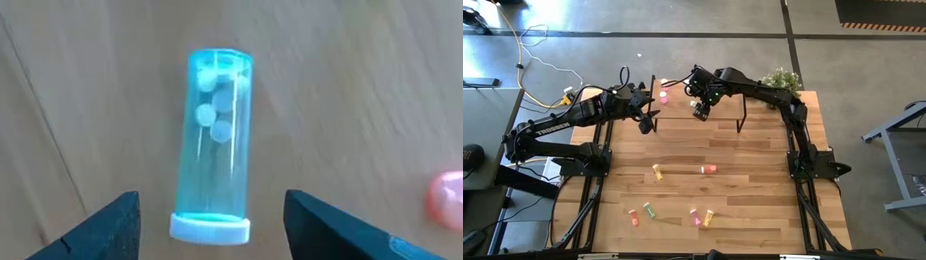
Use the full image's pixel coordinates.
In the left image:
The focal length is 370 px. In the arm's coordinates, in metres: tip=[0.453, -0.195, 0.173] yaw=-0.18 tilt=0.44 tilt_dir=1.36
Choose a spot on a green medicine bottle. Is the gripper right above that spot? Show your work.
Green medicine bottle: at (217, 147)
Spot straight below the gripper: (212, 198)
Gap right in the image ≈ 0.003 m
Gap up in the image ≈ 0.019 m
Image right, in the arm's axes = (cos(yaw), sin(yaw)) = (cos(-0.18), sin(-0.18)) = (0.984, -0.179)
Image up, in the arm's axes = (-sin(yaw), cos(yaw)) = (0.179, 0.984)
Move = gap right × image right + gap up × image up = 0.003 × (0.984, -0.179) + 0.019 × (0.179, 0.984) = (0.006, 0.018) m
New position = tip + move = (0.453, -0.195) + (0.006, 0.018) = (0.459, -0.177) m
Length of the move = √(0.006² + 0.018²) = 0.019 m
Lined up (within 0.02 m)? 0.019 < 0.02, so yes
